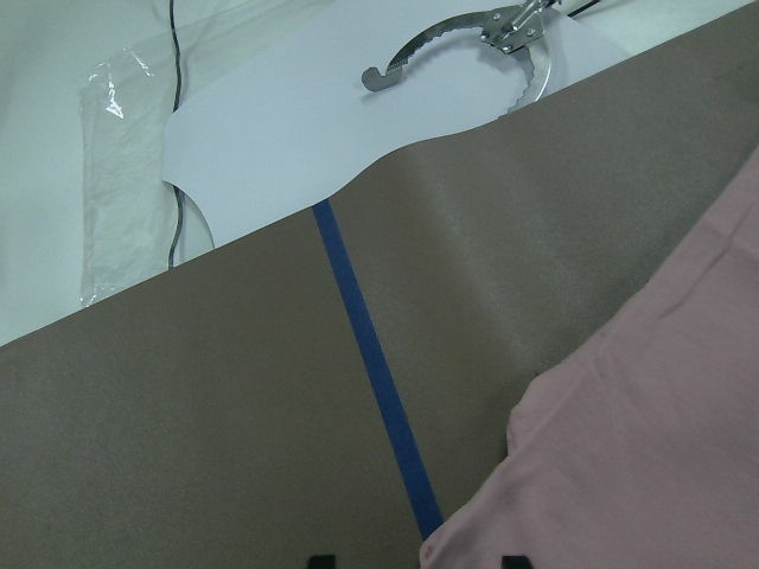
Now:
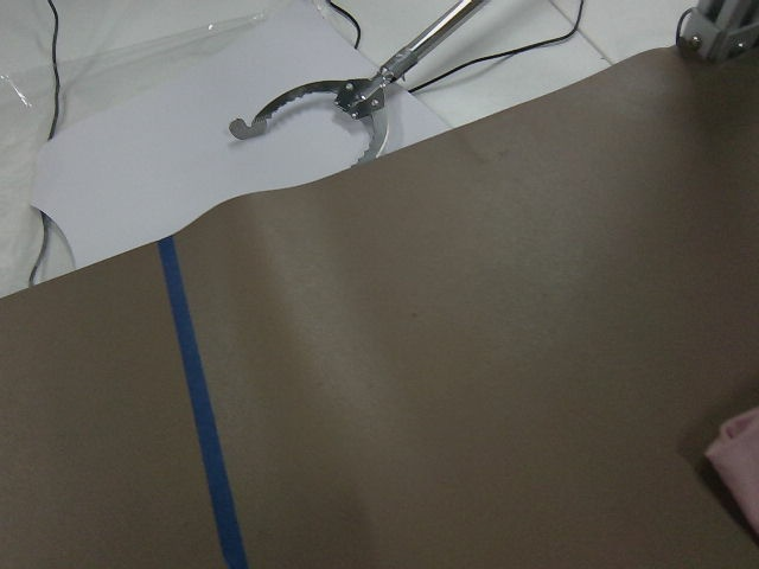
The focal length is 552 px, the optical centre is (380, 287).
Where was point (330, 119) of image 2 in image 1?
[474, 58]
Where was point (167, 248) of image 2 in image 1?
[325, 213]
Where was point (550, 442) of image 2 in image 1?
out of view
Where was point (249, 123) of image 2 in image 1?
[383, 72]
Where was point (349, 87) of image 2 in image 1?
[496, 17]
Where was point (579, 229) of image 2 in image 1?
out of view
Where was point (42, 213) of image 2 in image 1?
[175, 188]
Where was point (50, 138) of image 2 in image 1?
[175, 108]
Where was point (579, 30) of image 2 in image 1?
out of view
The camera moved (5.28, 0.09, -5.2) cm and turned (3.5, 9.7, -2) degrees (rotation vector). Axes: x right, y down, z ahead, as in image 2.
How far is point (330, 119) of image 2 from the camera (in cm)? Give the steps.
In image 1: (474, 58)
Lens distortion: small
With the camera's turn undone = (474, 58) rotated by (-3.5, -9.7, 2) degrees = (386, 101)
Disparity in x = 386 − 330 = 56 px
Pixels from centre = 386 − 380 = 6 px
Depth = (focal length × move right − pixels from centre × move ahead) ÷ disparity = (552 × 5.28 − 6 × (-5.2)) ÷ 56 = (2914.56 − (-31.2)) ÷ 56 = 2945.76 ÷ 56 = 52.6 cm
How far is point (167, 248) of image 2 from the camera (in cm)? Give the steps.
In image 1: (325, 213)
Lens distortion: small
With the camera's turn undone = (325, 213) rotated by (-3.5, -9.7, 2) degrees = (231, 242)
Disparity in x = 231 − 167 = 64 px
Pixels from centre = 231 − 380 = -149 px
Depth = (focal length × move right − pixels from centre × move ahead) ÷ disparity = (552 × 5.28 − (-149) × (-5.2)) ÷ 64 = (2914.56 − 774.8) ÷ 64 = 2139.76 ÷ 64 = 33.4 cm
